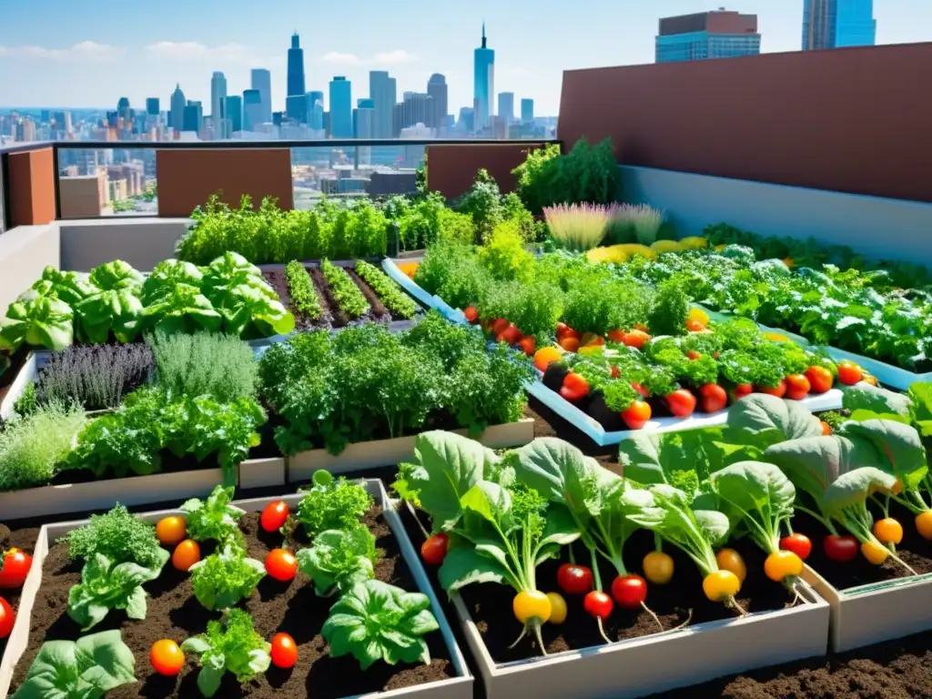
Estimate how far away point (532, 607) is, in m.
2.857
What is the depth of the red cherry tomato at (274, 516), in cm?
354.7
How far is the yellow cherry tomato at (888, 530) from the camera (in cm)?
337.7
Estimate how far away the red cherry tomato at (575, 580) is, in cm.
304.9
